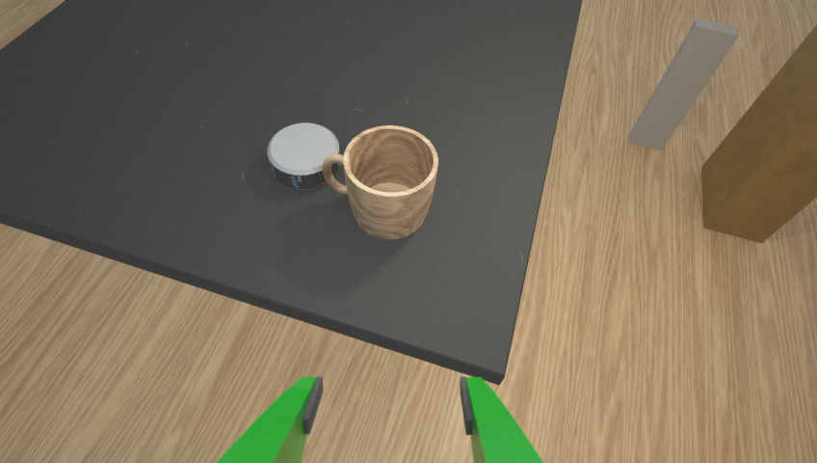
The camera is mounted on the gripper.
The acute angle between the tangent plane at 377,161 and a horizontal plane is 86 deg.
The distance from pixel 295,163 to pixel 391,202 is 148 mm.
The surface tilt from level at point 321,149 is 0 deg.
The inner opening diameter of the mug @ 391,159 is 88 mm.
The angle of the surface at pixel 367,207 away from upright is 2 deg.
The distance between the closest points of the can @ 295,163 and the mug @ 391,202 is 15 mm.
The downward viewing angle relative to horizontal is 56 deg.
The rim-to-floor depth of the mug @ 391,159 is 84 mm.
